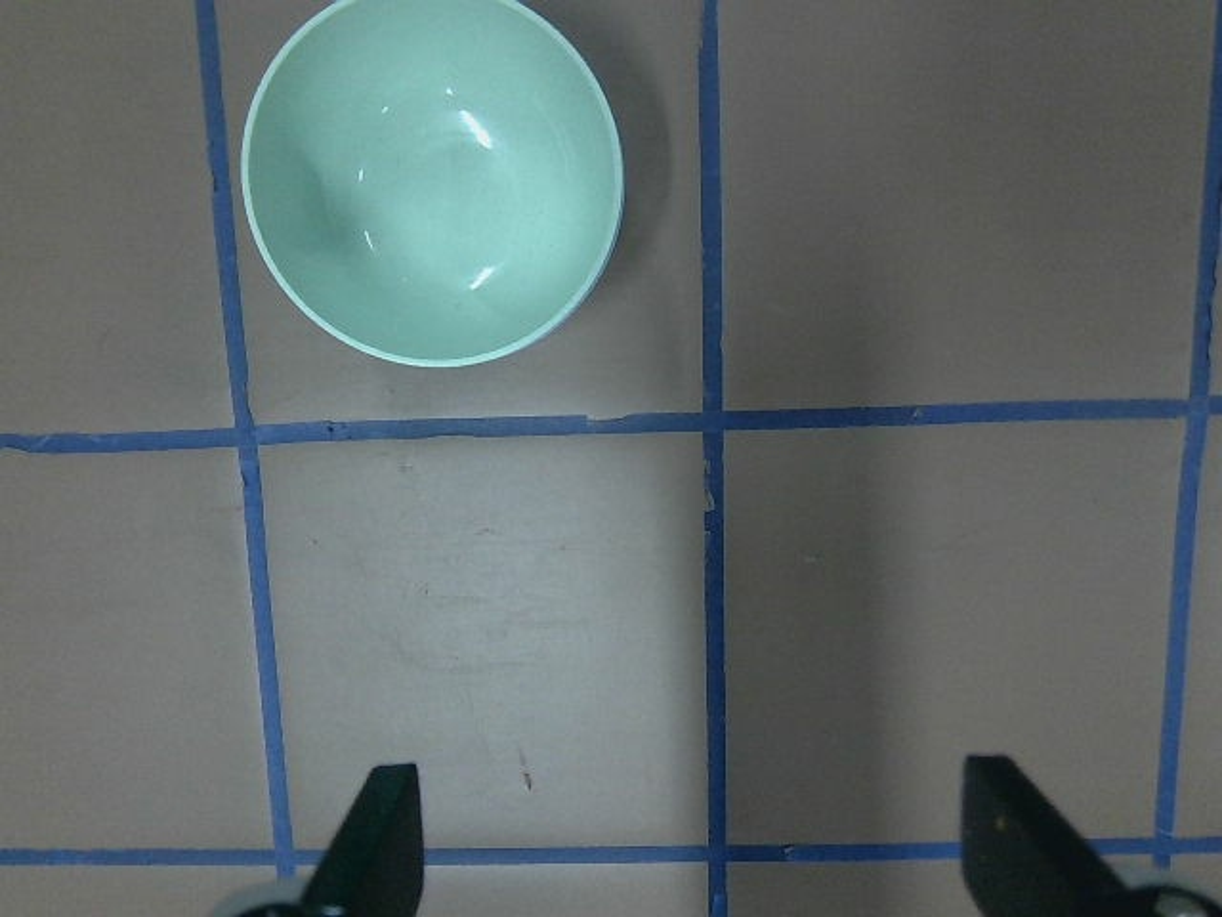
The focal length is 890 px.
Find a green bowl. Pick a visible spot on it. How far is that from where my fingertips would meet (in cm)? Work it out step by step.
Where the fingertips would meet: pixel (684, 779), depth: about 16.0 cm
Green bowl: pixel (434, 163), depth: about 42.4 cm
Forward = object depth - fingertip depth = 42.4 - 16.0 = 26.4 cm
Right of the fingertips: about -9.9 cm
Down from the fingertips: about -20.1 cm
Distance = sqrt(forward^2 + right^2 + down^2) = sqrt(26.4^2 + (-9.9)^2 + (-20.1)^2) = 34.6 cm
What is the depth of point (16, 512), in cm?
46.8
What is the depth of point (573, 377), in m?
0.448
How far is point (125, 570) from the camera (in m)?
0.469
